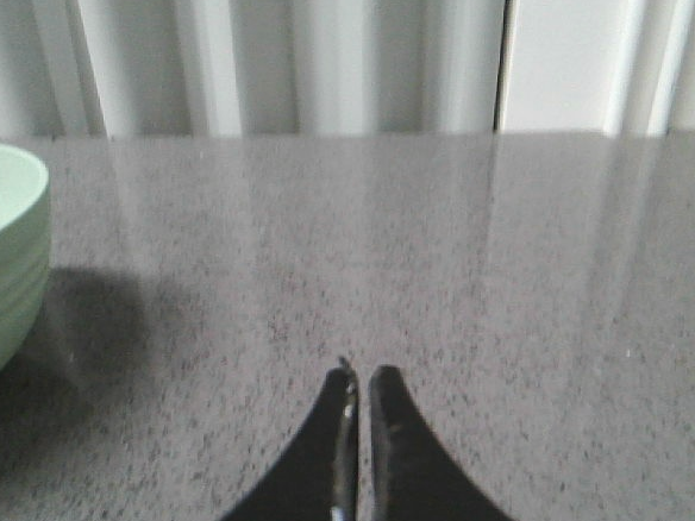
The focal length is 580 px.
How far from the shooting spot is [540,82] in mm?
636

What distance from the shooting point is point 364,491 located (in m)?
0.10

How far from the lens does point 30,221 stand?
236mm

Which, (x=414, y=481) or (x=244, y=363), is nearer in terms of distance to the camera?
(x=414, y=481)

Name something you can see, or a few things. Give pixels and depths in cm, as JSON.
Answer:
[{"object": "bowl", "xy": [1, 263], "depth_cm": 22.1}]

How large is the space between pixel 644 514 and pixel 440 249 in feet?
0.72

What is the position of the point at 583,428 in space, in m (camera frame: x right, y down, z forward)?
(0.103, 0.074, 0.257)

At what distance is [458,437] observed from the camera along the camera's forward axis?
253 mm

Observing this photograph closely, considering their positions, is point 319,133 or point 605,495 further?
point 319,133

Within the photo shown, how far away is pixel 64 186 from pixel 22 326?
30.2 centimetres

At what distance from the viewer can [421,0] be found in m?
0.61

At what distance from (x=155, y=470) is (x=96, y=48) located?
1.705ft

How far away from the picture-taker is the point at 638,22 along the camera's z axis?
0.59m

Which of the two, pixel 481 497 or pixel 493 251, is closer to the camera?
pixel 481 497

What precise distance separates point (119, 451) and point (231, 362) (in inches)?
2.71

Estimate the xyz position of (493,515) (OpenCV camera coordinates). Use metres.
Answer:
(0.017, 0.029, 0.067)

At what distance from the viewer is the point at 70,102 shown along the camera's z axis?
0.66 meters

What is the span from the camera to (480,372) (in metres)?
0.29
